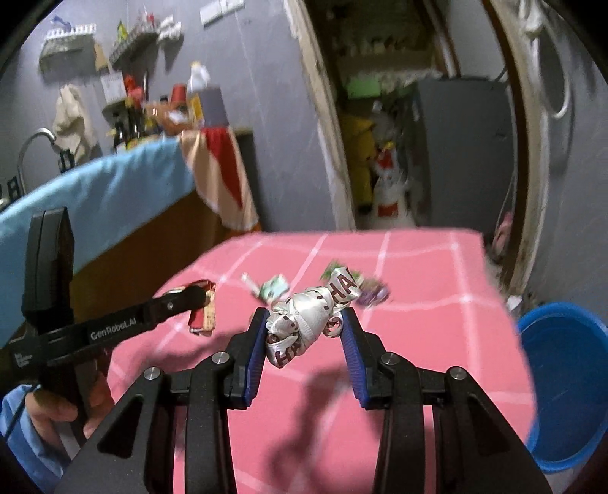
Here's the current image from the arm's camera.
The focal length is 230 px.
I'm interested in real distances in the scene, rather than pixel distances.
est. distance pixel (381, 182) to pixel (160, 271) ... 145.2 centimetres
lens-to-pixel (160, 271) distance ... 36.9 centimetres
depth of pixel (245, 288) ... 31.5 centimetres
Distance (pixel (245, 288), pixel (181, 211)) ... 23.2 centimetres
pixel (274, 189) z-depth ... 74.2 centimetres
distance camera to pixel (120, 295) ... 28.0 centimetres
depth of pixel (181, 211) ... 41.7 centimetres
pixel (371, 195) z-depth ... 157.3 centimetres
